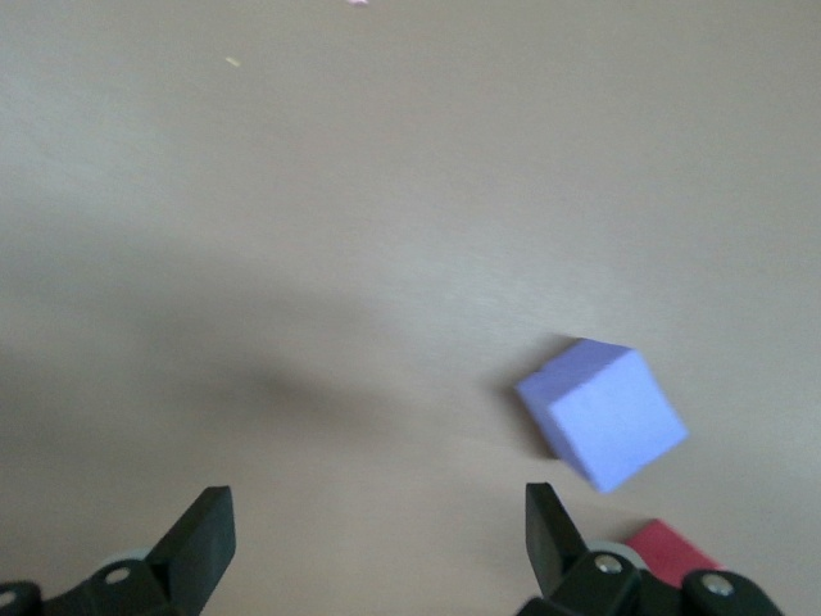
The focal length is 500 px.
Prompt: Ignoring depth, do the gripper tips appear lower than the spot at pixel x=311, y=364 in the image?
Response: Yes.

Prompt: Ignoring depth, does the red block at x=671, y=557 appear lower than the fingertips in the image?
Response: Yes.

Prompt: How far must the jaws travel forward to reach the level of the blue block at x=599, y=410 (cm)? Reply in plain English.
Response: Estimated 11 centimetres.

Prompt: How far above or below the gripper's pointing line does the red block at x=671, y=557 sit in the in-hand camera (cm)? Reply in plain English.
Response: Around 11 centimetres down, I think.

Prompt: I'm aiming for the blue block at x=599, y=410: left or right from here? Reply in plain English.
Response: That's right.

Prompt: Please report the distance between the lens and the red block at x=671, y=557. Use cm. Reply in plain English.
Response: About 30 centimetres from the camera.

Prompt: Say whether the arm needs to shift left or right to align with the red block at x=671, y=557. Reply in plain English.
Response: The answer is right.

